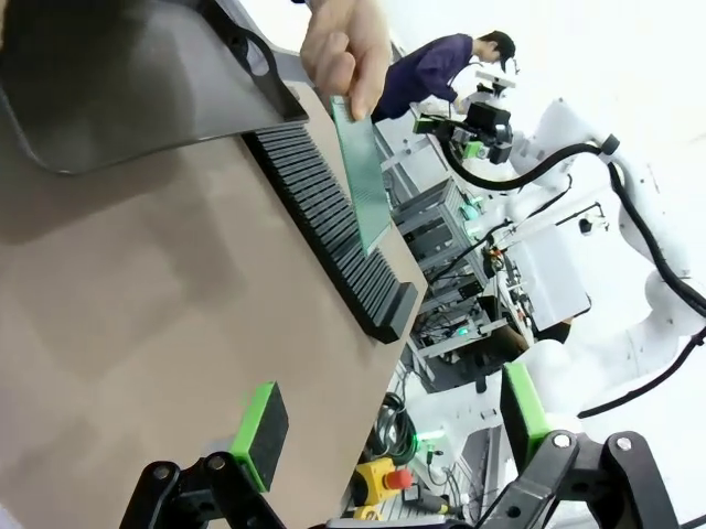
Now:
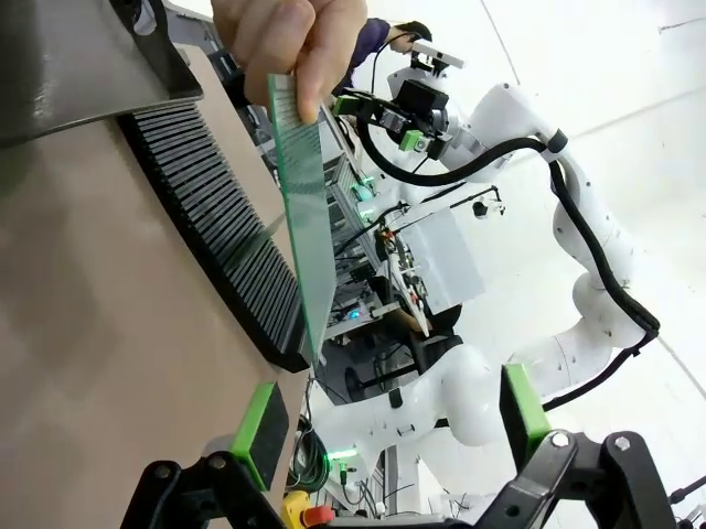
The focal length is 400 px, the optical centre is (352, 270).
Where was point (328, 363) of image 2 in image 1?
[436, 377]
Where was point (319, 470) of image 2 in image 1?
[407, 446]
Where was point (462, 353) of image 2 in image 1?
[542, 345]
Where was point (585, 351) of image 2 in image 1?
[652, 340]
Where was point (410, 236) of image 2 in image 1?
[517, 253]
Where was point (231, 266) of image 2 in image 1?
[338, 254]
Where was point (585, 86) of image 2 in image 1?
[678, 95]
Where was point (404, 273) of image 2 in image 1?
[511, 290]
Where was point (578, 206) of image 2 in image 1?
[633, 201]
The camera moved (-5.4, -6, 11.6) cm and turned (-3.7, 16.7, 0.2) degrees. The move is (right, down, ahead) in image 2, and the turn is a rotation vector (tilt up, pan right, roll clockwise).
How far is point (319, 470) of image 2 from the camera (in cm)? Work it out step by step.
Match in image 1: (407, 446)
Lens distortion: too large to triangulate
Depth ≈ 71.6 cm
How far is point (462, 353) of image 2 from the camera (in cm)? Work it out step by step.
Match in image 1: (542, 345)
Lens distortion: too large to triangulate
Depth ≈ 81.0 cm
